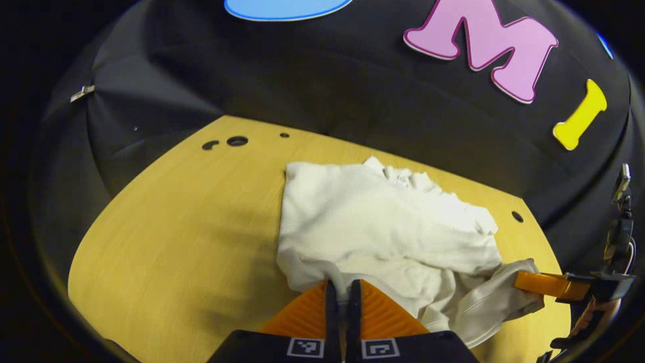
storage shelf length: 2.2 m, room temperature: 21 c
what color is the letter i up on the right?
the letter i is yellow.
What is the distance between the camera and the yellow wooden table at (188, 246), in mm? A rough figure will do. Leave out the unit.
245
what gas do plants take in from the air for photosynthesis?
plants take in carbon dioxide.
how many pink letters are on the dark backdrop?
there's one pink letter.
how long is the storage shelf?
2.2 m
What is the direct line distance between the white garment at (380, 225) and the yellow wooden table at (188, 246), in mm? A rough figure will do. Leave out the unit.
282
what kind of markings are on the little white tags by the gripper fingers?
black and white square marker patterns
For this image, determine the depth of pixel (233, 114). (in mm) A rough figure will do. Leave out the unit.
551
